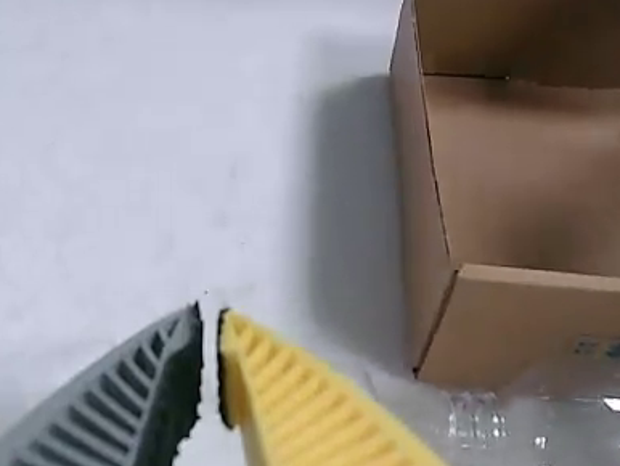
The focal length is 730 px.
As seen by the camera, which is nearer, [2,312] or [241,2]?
[2,312]

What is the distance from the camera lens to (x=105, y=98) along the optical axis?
335 mm

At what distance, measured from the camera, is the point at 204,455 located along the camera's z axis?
0.224 metres

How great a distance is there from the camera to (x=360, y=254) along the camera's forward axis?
284 mm

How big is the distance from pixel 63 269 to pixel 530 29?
0.230 m

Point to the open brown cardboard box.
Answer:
[575,317]

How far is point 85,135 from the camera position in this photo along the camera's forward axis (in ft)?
1.045

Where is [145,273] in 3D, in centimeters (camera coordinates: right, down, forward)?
(-6.2, 1.6, 27.5)

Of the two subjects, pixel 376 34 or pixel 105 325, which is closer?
pixel 105 325

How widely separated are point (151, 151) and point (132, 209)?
1.34 inches

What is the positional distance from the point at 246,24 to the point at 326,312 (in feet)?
0.598

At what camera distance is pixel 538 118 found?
34.6cm

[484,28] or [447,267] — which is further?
[484,28]

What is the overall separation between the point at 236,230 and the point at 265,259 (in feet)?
0.060

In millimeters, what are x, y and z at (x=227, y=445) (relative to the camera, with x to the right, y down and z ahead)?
(-25, 64, 225)

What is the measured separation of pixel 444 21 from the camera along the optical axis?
0.333 m

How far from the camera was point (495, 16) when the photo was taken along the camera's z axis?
0.330 meters

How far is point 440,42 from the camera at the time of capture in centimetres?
34.4
